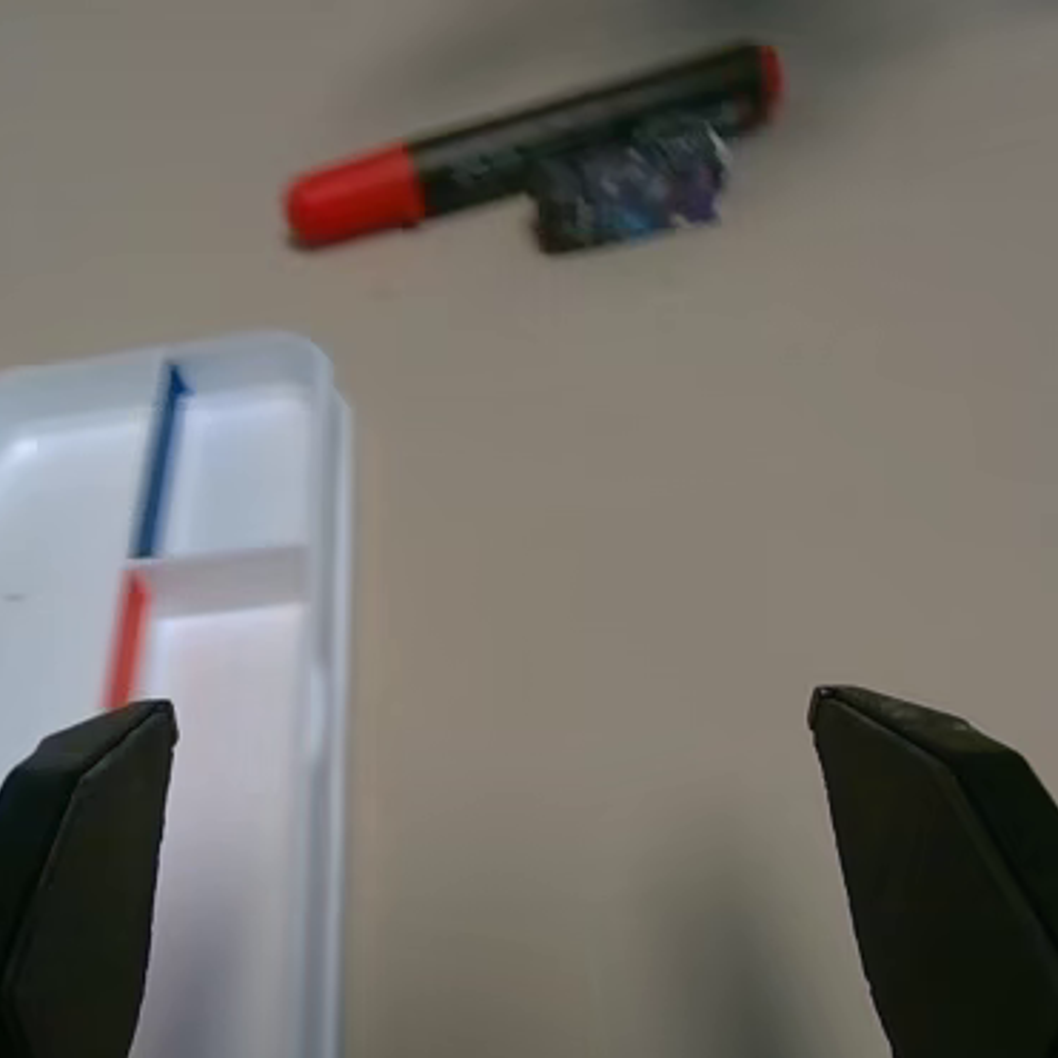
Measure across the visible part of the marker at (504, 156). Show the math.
Actual size ≈ 12.4 cm
Edges: (288, 220), (781, 76)
Apparent size = √((781 - 288)² + (220 - 76)²) = 514 px
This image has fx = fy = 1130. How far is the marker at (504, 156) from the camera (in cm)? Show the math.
Distance from the camera = focal length × actual size / apparent size = 1130 × 12.4 / 514 = 27.3 cm
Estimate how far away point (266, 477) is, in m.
0.232
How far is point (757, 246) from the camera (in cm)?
25.6
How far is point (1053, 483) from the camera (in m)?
0.204
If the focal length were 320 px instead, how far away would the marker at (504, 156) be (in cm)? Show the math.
Distance from the camera = focal length × actual size / apparent size = 320 × 12.4 / 514 = 7.7 cm
